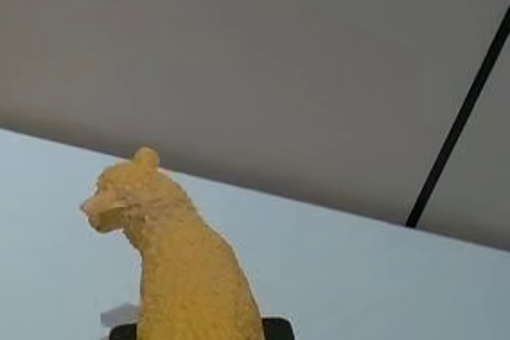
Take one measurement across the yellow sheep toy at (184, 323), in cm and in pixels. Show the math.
Physical size: about 2.7 cm
Endpoints: (138, 336), (255, 305)
Apparent size = sqrt((255 - 138)^2 + (336 - 305)^2) = 121 px
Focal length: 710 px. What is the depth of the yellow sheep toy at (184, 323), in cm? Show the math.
Distance = focal length * physical size / apparent size = 710 * 2.7 / 121 = 15.8 cm
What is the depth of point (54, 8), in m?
0.286
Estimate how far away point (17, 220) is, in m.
0.259
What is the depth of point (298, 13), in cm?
27.2
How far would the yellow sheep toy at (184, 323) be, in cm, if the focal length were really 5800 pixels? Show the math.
Distance = focal length * physical size / apparent size = 5800 * 2.7 / 121 = 129.4 cm
